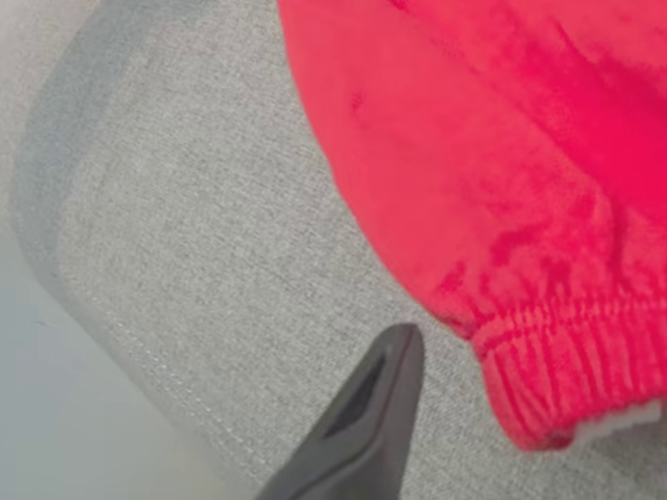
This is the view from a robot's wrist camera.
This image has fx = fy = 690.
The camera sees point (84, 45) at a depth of 337 mm.
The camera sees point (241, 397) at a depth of 187 mm.
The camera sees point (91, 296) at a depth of 262 mm.
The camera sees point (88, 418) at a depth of 913 mm.
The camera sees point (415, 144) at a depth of 124 mm.
